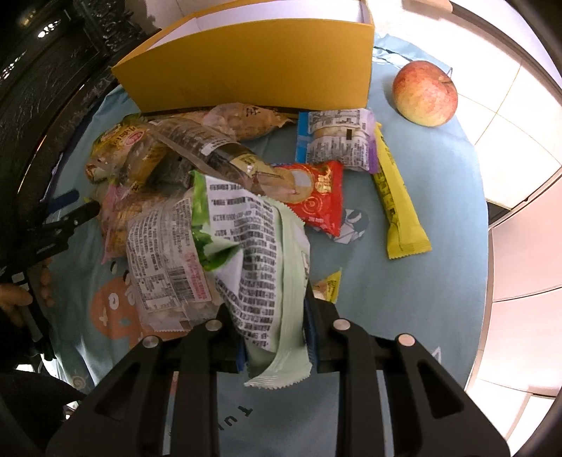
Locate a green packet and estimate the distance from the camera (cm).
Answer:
(267, 267), 7.6 cm

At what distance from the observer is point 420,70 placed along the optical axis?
0.450ft

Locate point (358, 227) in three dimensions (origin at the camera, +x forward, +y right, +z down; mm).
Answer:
(167, 65, -1)

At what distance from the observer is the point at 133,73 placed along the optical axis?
17.4 cm

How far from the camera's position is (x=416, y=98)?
15.6cm

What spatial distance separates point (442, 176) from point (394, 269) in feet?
0.367

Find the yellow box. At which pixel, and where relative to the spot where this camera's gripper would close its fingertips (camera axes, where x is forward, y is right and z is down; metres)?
(253, 67), offset (0.030, -0.024, -0.187)

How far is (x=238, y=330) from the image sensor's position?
7.4cm

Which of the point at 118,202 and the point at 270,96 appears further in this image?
the point at 270,96

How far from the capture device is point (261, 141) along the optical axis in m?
0.211

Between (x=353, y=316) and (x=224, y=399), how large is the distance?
125mm

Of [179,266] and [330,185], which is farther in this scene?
[330,185]

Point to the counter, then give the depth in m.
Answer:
(439, 288), 0.135 m

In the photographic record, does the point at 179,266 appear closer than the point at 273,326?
No

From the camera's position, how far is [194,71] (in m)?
0.172

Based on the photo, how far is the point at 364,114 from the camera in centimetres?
16.8

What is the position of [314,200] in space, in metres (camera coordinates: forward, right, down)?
(0.154, 0.026, -0.021)

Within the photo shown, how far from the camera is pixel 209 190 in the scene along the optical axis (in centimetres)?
6.9

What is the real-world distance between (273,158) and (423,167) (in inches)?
5.98

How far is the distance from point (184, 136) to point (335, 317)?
159mm
